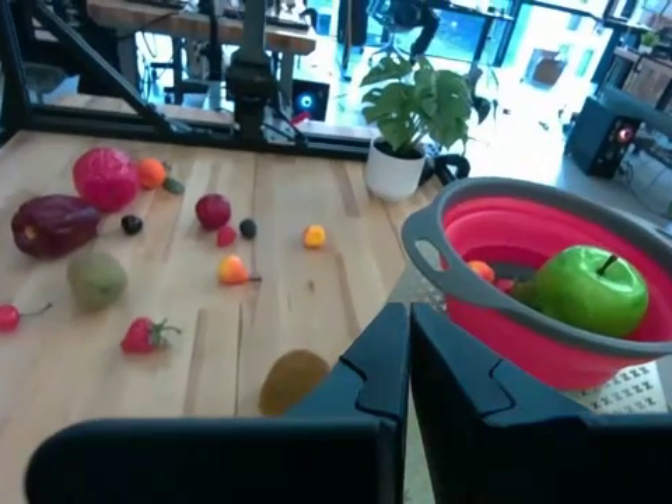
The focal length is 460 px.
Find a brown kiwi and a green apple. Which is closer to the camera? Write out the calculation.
Brown kiwi: at (300, 368), depth ≈ 40.1 cm
Green apple: at (590, 287), depth ≈ 29.6 cm
Comparison: 29.6 < 40.1
Closer: green apple
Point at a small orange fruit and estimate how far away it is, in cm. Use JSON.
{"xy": [312, 235], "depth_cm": 61.2}
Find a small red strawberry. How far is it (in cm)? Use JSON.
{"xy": [144, 340], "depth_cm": 42.6}
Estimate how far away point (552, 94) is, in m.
4.940
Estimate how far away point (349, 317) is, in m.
0.530
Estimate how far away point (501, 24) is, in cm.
470.9
